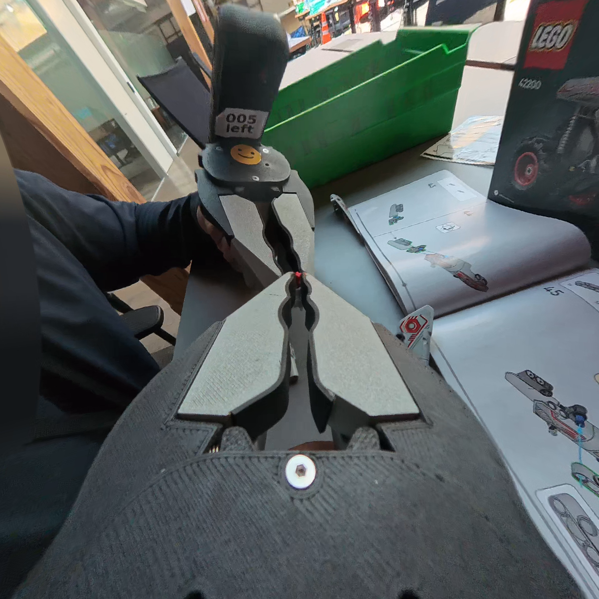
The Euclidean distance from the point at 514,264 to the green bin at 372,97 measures 0.264 m.
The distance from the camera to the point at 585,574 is 0.104 m.
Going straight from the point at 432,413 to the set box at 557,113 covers 0.225 m.
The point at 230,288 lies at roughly 0.314 m from the camera.
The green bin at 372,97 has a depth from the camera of 0.308 m.
